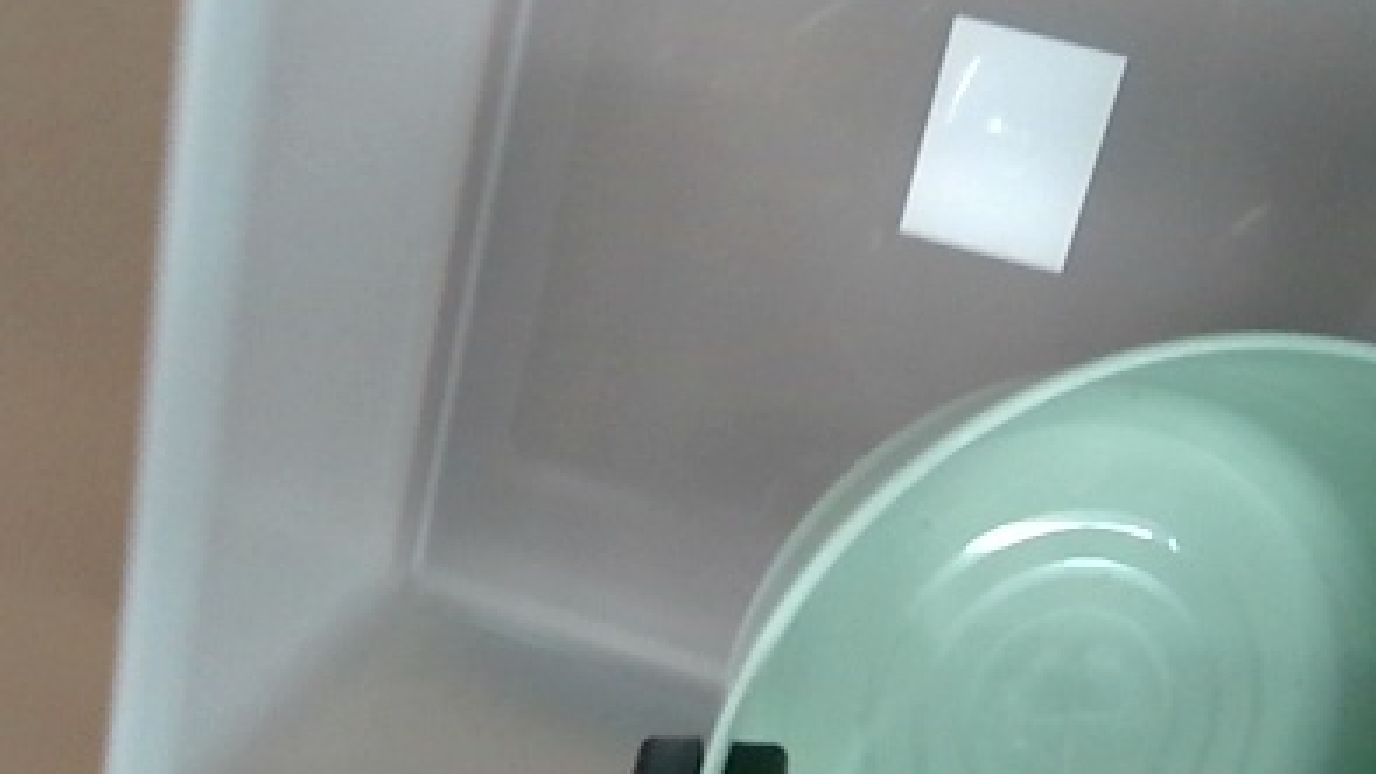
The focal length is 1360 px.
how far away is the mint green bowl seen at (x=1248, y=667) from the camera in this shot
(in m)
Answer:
0.198
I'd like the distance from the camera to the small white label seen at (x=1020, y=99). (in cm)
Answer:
27.6
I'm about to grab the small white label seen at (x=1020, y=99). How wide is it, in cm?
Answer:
3.5
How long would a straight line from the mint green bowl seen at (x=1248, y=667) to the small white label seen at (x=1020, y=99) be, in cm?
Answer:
12.6
